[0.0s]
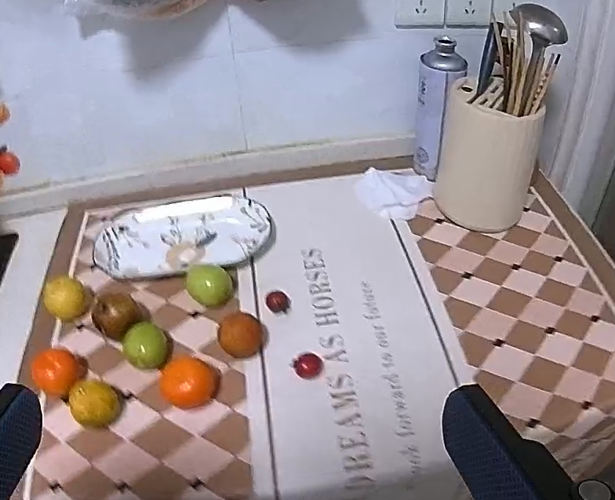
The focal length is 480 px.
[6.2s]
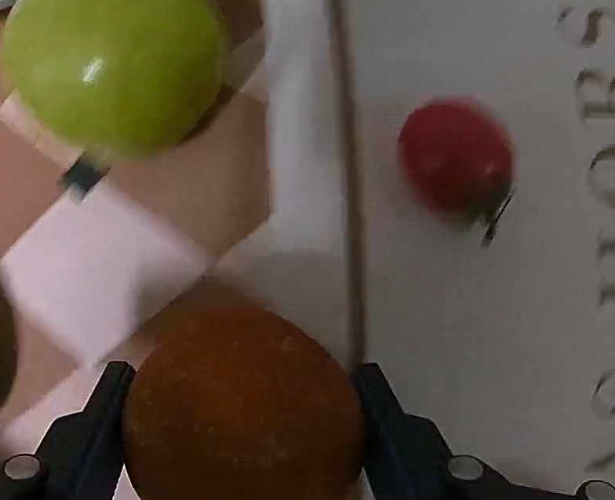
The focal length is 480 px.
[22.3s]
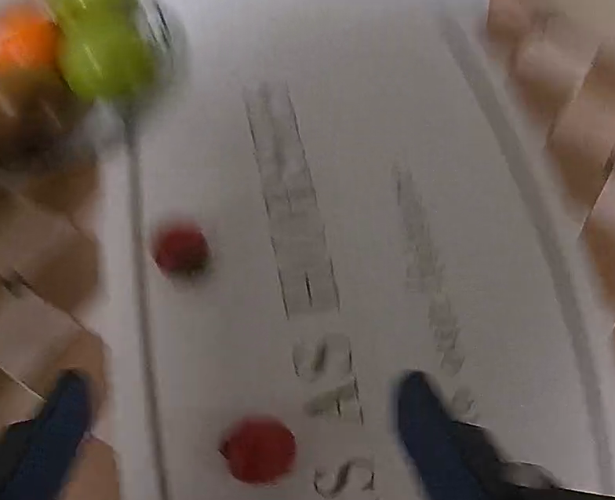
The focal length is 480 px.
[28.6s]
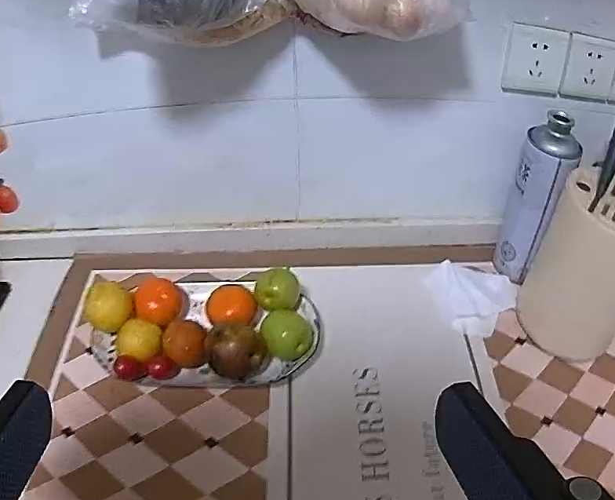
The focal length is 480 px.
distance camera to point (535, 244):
24.1 inches
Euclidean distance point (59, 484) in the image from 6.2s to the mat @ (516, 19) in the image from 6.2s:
6.7 inches
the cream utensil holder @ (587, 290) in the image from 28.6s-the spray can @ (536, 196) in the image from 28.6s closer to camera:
the cream utensil holder
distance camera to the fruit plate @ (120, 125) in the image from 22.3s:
10.7 inches
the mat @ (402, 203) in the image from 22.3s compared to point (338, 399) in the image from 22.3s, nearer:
point (338, 399) in the image from 22.3s
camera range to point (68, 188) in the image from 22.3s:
10.8 inches
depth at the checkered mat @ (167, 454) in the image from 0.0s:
19.2 inches
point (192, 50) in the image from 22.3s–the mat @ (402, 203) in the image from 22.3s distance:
7.0 inches
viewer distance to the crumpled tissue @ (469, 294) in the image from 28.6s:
24.9 inches
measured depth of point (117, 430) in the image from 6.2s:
3.7 inches
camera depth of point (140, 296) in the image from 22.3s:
9.7 inches
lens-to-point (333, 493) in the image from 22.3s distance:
8.2 inches
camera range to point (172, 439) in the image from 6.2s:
3.4 inches
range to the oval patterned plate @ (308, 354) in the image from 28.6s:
21.1 inches
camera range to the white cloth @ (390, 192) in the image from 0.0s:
31.4 inches
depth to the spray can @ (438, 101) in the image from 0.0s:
28.9 inches
